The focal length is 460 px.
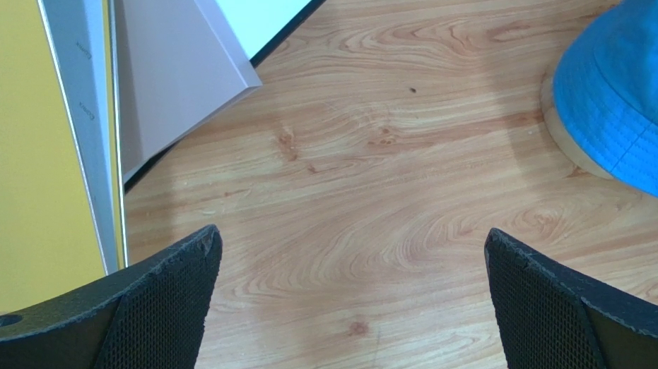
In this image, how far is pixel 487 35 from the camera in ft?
1.52

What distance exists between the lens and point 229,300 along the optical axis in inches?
14.95

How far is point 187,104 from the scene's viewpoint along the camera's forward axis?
30.6 cm

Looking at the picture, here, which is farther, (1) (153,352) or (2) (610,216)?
(2) (610,216)

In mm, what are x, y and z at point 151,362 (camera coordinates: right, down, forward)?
(-39, 39, 102)

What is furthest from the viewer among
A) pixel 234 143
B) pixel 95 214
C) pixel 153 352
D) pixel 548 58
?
pixel 548 58

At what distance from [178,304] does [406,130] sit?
342 mm

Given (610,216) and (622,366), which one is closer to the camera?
(622,366)

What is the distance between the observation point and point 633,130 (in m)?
0.33

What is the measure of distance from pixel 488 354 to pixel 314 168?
222mm

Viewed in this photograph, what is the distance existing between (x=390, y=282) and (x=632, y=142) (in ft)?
0.72

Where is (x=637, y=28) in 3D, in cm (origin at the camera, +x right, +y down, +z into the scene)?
(21.0, -10.7, 29.7)

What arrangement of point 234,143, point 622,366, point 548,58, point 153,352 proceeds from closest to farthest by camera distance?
point 622,366, point 153,352, point 234,143, point 548,58

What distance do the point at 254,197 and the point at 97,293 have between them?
1.011 feet

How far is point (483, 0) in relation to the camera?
47.4 cm

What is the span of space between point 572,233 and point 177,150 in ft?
1.22

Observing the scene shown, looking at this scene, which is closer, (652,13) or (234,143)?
(652,13)

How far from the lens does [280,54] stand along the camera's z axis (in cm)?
43.6

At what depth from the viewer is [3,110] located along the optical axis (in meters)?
0.27

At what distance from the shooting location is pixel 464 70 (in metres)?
0.45

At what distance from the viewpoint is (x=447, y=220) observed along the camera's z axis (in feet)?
1.36

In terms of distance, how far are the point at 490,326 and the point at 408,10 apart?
315 mm

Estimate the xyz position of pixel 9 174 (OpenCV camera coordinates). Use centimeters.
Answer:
(-18.6, -0.6, 27.6)
